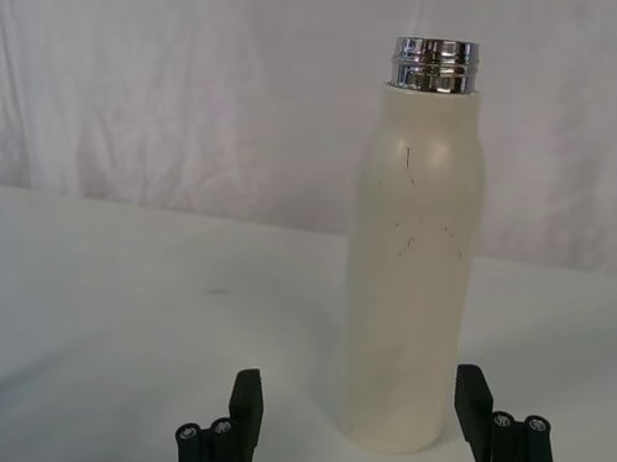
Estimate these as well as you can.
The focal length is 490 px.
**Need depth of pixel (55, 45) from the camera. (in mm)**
It's 658mm away.

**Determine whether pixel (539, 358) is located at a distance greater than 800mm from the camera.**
Nope

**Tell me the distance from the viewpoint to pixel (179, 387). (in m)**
It's roughly 0.334m from the lens.

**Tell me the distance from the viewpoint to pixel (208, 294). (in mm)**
It's about 452mm away.

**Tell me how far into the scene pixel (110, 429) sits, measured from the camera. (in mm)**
298mm.

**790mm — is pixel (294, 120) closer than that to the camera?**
Yep

